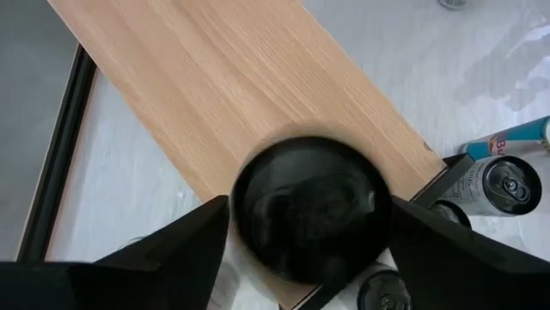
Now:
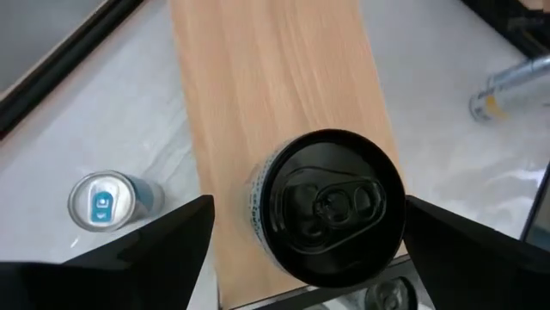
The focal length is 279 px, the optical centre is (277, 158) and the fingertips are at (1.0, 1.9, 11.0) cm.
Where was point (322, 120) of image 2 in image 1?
[293, 101]
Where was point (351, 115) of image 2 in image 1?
[318, 81]
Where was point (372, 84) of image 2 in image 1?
[323, 40]
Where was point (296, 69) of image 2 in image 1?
[241, 62]
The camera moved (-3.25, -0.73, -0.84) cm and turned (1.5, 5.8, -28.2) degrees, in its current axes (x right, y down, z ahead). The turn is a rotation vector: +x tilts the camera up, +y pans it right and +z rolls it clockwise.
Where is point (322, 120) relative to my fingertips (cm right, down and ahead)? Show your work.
In image 1: (293, 101)
Lens distortion: small
Corrected for the turn = (293, 101) rotated by (-1.5, -5.8, 28.2) degrees = (289, 116)
Disparity in x = 289 - 322 = -33 px
Pixels from centre = 289 - 277 = 12 px
Depth = (focal length · move right - pixels from centre · move ahead) / disparity = (279 · (-3.25) - 12 · (-0.84)) / (-33) = (-906.75 - (-10.08)) / (-33) = -896.67 / (-33) = 27.2 cm
Right of the camera = (x - centre x) · depth / focal length = (322 - 277) · 27.2 / 279 = 4.4 cm
Down from the camera = (y - centre y) · depth / focal length = (120 - 158) · 27.2 / 279 = -3.7 cm
Offset = (right, down, depth) - fingertips = (4.4, -3.7, 27.2) - (1.0, 1.9, 11.0) = (3.4, -5.6, 16.2) cm
Between the fingers? no
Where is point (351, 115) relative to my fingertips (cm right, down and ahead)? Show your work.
In image 1: (318, 81)
Lens distortion: small
Corrected for the turn = (318, 81) rotated by (-1.5, -5.8, 28.2) degrees = (319, 111)
Disparity in x = 319 - 351 = -32 px
Pixels from centre = 319 - 277 = 42 px
Depth = (focal length · move right - pixels from centre · move ahead) / disparity = (279 · (-3.25) - 42 · (-0.84)) / (-32) = (-906.75 - (-35.28)) / (-32) = -871.47 / (-32) = 27.2 cm
Right of the camera = (x - centre x) · depth / focal length = (351 - 277) · 27.2 / 279 = 7.2 cm
Down from the camera = (y - centre y) · depth / focal length = (115 - 158) · 27.2 / 279 = -4.2 cm
Offset = (right, down, depth) - fingertips = (7.2, -4.2, 27.2) - (1.0, 1.9, 11.0) = (6.2, -6.1, 16.2) cm
Between the fingers? no
